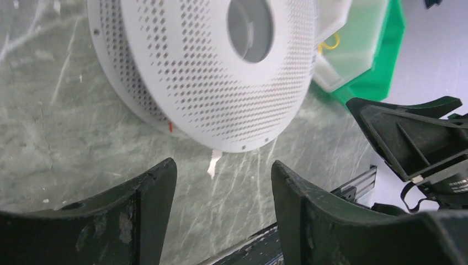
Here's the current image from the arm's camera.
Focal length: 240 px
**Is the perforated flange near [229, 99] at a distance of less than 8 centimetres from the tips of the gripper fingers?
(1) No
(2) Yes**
2

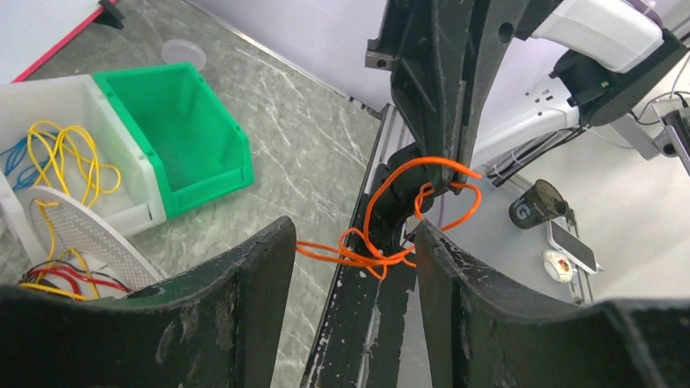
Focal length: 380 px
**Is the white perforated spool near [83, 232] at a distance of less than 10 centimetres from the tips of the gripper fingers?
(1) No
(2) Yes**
1

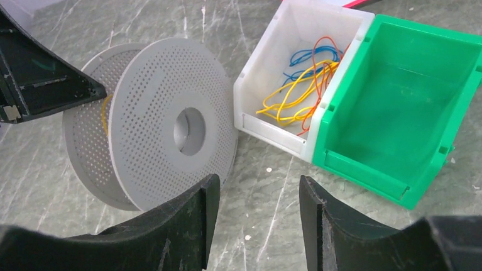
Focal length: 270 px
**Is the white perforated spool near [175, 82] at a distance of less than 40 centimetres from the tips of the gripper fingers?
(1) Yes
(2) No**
1

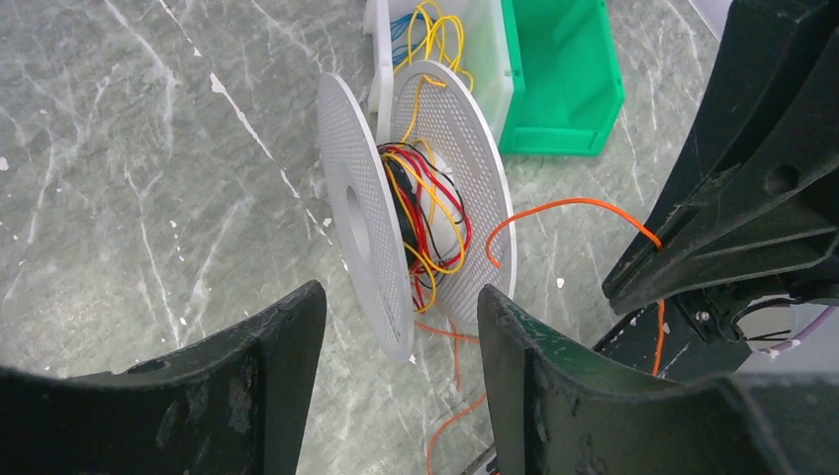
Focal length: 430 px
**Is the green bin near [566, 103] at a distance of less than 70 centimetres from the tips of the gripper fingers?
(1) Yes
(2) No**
1

